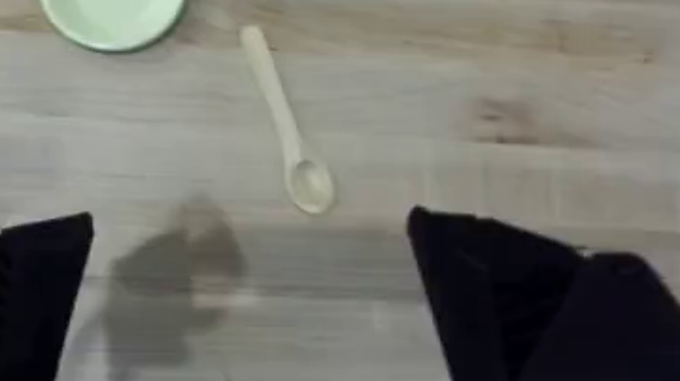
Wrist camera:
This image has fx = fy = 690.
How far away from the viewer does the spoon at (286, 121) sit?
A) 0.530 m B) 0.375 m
B) 0.375 m
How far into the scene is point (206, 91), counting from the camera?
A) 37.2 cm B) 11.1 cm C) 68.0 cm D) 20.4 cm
A) 37.2 cm
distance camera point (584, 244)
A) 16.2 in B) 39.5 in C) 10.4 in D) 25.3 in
A) 16.2 in
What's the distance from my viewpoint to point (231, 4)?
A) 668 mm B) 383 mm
B) 383 mm
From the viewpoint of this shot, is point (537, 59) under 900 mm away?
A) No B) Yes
B) Yes
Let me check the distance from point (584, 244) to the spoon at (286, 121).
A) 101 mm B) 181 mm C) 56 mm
B) 181 mm
